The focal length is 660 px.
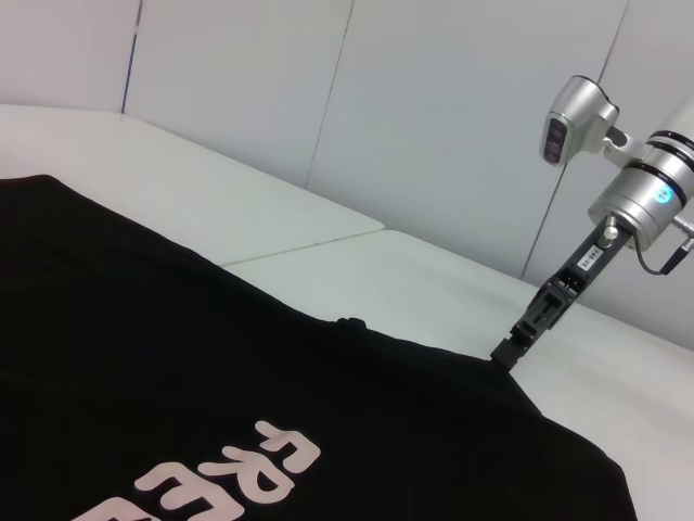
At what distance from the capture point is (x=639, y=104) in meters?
0.84

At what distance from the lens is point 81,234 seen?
614mm

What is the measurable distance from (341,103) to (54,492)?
2.622ft

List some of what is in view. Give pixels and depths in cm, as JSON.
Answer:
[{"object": "black shirt", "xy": [196, 370], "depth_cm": 44.9}, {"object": "white bench", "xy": [325, 233], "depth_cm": 85.8}]

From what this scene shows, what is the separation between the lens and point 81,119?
41.12 inches

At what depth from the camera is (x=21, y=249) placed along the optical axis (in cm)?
55.1

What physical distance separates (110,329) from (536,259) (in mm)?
633

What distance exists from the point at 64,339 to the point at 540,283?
673mm

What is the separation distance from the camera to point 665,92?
2.705 feet

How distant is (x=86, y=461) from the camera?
0.34 meters

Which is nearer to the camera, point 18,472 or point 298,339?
point 18,472

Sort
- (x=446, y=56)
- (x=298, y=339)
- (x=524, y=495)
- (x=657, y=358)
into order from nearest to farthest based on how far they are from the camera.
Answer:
(x=524, y=495) → (x=298, y=339) → (x=657, y=358) → (x=446, y=56)

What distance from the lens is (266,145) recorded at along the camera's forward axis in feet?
3.57

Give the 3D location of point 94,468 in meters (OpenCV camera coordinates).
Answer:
(-0.123, 0.103, 0.337)

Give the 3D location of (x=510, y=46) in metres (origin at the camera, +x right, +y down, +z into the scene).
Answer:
(0.229, -0.293, 0.894)

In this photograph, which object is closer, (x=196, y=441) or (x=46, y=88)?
(x=196, y=441)

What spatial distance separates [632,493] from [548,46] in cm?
61.1

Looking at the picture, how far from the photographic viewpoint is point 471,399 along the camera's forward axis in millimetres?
494
